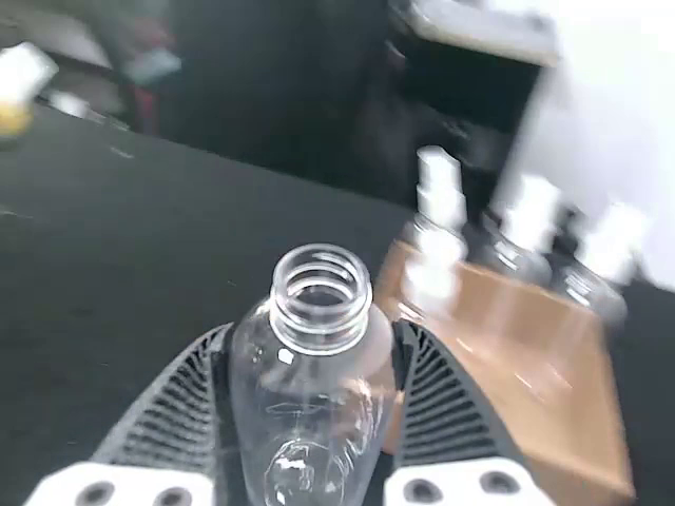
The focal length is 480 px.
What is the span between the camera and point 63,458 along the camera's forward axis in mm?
261

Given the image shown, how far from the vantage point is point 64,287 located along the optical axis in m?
0.35

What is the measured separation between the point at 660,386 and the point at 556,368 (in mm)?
82

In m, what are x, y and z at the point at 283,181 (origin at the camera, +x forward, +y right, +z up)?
(0.491, -0.049, 0.068)

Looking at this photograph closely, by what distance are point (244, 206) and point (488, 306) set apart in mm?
235

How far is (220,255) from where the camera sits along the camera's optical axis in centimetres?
39.4

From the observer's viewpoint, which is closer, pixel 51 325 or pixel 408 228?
pixel 51 325

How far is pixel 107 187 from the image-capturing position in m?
0.45

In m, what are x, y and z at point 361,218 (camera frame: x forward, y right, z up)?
(0.457, 0.029, 0.028)

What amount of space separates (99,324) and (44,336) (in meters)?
0.03

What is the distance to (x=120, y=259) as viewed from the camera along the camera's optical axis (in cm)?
37.8

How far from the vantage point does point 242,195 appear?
0.46 m

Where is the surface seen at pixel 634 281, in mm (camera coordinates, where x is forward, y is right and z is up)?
(448, 283, -31)

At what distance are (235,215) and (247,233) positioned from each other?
0.090 ft

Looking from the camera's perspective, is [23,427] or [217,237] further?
[217,237]

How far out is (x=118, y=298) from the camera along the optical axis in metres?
0.35

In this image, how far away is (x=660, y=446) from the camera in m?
0.32

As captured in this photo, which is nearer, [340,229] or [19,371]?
[19,371]

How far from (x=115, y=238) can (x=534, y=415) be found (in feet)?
1.14

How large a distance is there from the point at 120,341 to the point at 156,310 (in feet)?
0.11

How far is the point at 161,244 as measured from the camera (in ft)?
1.30
